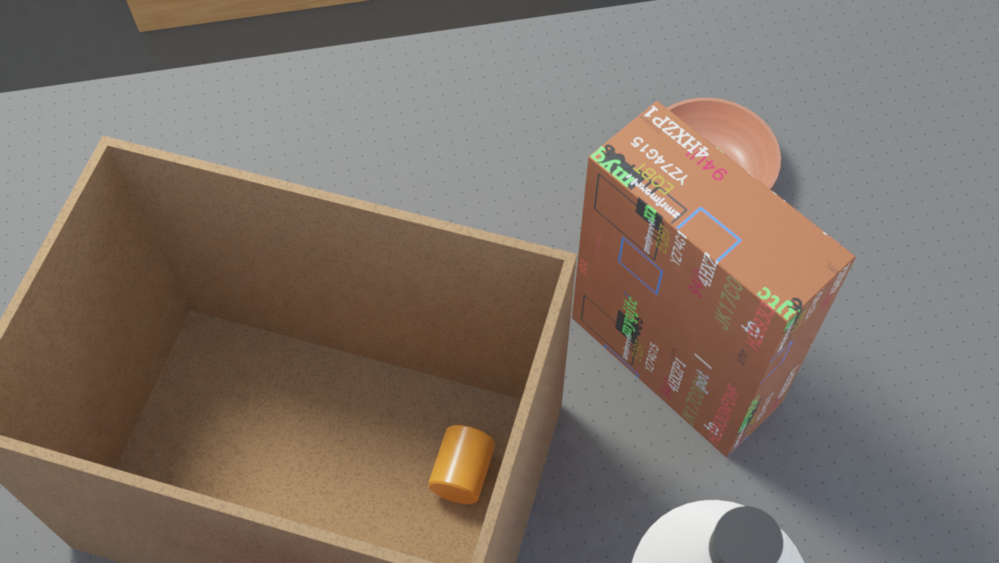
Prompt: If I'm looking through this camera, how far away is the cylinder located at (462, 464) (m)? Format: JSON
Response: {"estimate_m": 0.818}

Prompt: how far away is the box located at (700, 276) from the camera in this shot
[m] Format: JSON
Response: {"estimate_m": 0.716}

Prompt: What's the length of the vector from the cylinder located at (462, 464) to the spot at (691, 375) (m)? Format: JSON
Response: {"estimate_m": 0.168}

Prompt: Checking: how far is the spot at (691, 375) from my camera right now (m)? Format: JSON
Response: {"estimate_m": 0.815}

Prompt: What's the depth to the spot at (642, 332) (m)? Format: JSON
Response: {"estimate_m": 0.832}

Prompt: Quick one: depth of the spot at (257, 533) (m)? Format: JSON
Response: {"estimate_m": 0.634}

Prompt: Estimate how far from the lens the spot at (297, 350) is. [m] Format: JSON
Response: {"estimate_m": 0.901}

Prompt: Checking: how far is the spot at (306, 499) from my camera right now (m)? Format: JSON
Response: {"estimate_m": 0.845}

